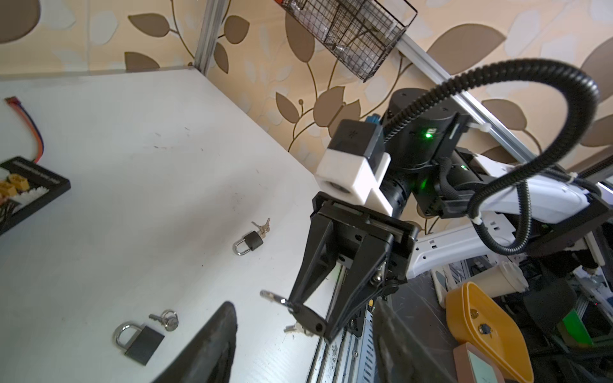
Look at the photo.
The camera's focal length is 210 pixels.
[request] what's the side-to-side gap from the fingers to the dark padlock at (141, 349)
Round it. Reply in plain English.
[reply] Laterally, the dark padlock at (141, 349) lies away from the gripper tips by 20 centimetres left.
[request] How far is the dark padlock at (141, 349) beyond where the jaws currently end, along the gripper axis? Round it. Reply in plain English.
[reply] The dark padlock at (141, 349) lies ahead of the gripper tips, along the gripper axis, by 10 centimetres.
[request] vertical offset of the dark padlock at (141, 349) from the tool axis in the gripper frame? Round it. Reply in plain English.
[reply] The up/down offset of the dark padlock at (141, 349) from the tool axis, in the gripper frame, is 19 centimetres down.
